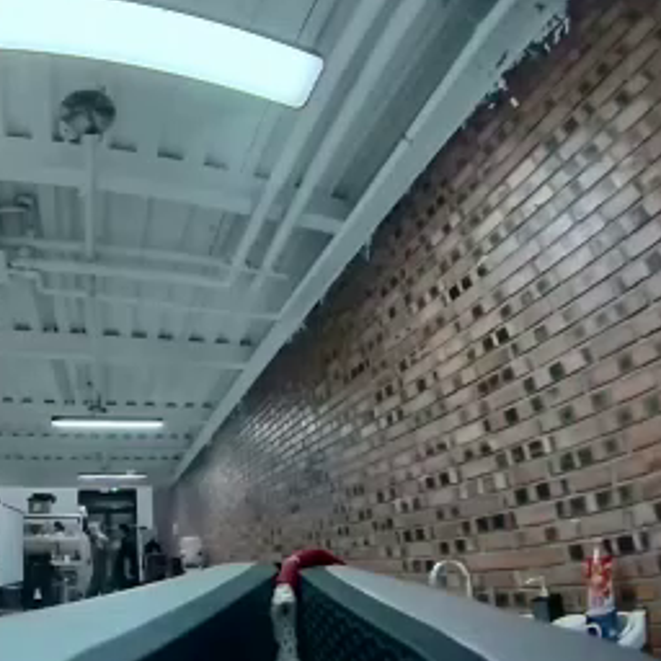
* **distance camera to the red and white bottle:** 69.8 cm
